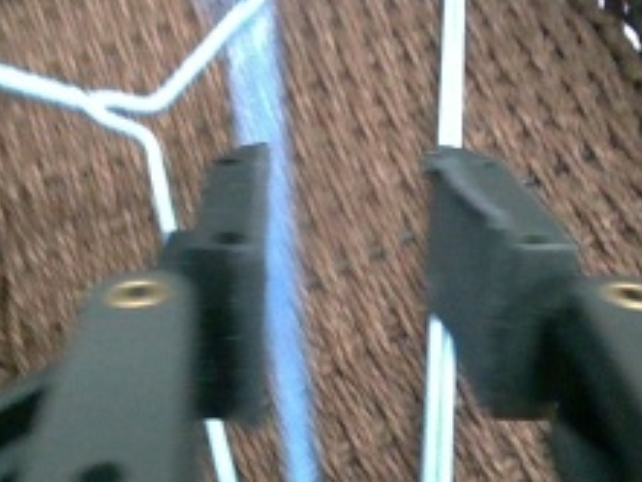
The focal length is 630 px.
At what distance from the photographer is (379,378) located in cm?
19.2

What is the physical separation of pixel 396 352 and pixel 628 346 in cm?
12.8

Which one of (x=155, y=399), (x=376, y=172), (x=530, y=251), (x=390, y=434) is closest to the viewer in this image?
(x=155, y=399)

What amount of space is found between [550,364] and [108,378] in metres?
0.06

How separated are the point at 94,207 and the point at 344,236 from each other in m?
0.09

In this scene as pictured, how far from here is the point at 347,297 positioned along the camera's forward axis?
0.666 feet

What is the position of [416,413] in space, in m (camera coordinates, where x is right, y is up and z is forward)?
(0.029, -0.052, 0.189)

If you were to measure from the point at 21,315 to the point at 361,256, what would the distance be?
11.1cm

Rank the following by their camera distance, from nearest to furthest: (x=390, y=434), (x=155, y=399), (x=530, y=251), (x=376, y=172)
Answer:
(x=155, y=399) < (x=530, y=251) < (x=390, y=434) < (x=376, y=172)

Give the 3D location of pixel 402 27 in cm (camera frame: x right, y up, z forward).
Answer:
(3.2, 8.3, 24.8)

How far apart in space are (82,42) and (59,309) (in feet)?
0.35

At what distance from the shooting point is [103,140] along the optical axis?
224 mm

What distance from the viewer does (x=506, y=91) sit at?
0.24 meters

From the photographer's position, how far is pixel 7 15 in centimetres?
24.5

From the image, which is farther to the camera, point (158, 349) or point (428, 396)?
point (428, 396)

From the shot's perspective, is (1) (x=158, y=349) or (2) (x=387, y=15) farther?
(2) (x=387, y=15)

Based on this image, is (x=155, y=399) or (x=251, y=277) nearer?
(x=155, y=399)

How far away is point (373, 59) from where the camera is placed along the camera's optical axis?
0.791ft

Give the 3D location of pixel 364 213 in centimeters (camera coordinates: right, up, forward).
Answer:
(1.5, 0.9, 21.5)

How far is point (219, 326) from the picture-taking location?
84mm

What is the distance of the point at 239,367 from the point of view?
0.09m

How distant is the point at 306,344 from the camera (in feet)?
0.65

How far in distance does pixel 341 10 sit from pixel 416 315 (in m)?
0.13
